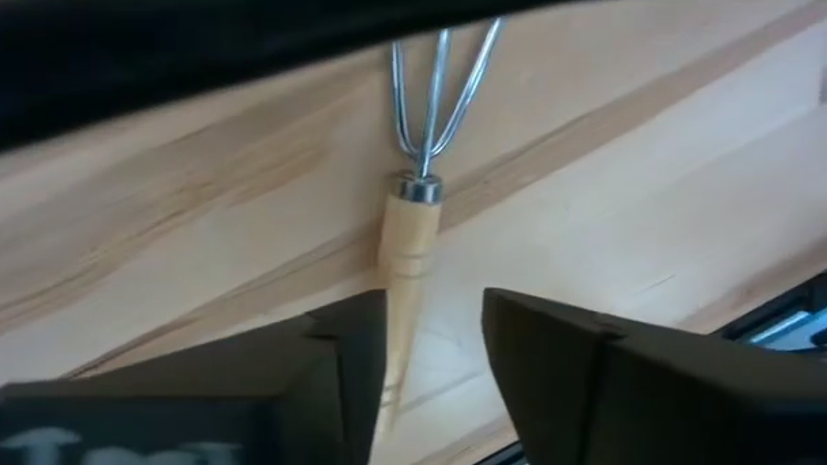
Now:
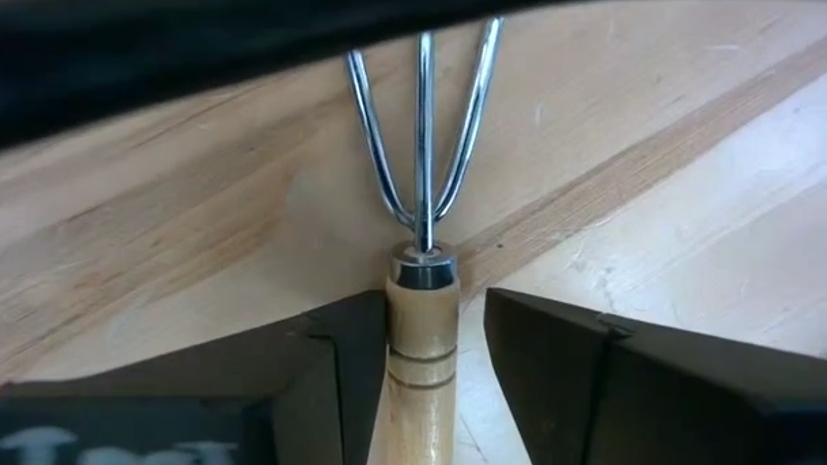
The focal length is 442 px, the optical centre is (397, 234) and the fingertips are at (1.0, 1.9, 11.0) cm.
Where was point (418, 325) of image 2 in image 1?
[406, 230]
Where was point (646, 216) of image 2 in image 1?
[603, 164]
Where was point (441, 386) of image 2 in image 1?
[418, 278]
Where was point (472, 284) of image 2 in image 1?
[457, 213]
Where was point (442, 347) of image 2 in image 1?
[424, 249]
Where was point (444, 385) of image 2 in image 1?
[420, 278]
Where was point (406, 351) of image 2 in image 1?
[395, 249]
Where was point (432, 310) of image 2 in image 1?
[419, 220]
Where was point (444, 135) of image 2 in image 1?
[450, 89]
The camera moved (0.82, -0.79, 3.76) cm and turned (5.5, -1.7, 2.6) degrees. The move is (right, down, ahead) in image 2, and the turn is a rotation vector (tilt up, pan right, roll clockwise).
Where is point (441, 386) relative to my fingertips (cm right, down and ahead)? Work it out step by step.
Match in image 1: (418, 278)
Lens distortion: small
Corrected for the turn = (418, 278) rotated by (-5.5, 1.7, -2.6) degrees = (435, 320)
Parallax in y = 320 - 386 = -66 px
Pixels from centre = 320 - 234 = 86 px
Depth = (focal length · move down - pixels from centre · move ahead) / parallax = (442 · (-0.79) - 86 · 3.76) / (-66) = (-349.18 - 323.36) / (-66) = -672.54 / (-66) = 10.2 cm
Right of the camera = (x - centre x) · depth / focal length = (441 - 397) · 10.2 / 442 = 1.0 cm
Down from the camera = (y - centre y) · depth / focal length = (386 - 234) · 10.2 / 442 = 3.5 cm
From the fingertips = (right, down, depth) - fingertips = (1.0, 3.5, 10.2) - (1.0, 1.9, 11.0) = (0.0, 1.6, -0.8) cm
Would closing now pinch that exact spot? maybe
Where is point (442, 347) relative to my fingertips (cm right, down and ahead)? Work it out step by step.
Match in image 1: (424, 249)
Lens distortion: small
Corrected for the turn = (424, 249) rotated by (-5.5, 1.7, -2.6) degrees = (439, 290)
Parallax in y = 290 - 347 = -57 px
Pixels from centre = 290 - 234 = 56 px
Depth = (focal length · move down - pixels from centre · move ahead) / parallax = (442 · (-0.79) - 56 · 3.76) / (-57) = (-349.18 - 210.56) / (-57) = -559.74 / (-57) = 9.8 cm
Right of the camera = (x - centre x) · depth / focal length = (442 - 397) · 9.8 / 442 = 1.0 cm
Down from the camera = (y - centre y) · depth / focal length = (347 - 234) · 9.8 / 442 = 2.5 cm
From the fingertips = (right, down, depth) - fingertips = (1.0, 2.5, 9.8) - (1.0, 1.9, 11.0) = (0.0, 0.6, -1.2) cm
Would closing now pinch that exact spot? yes
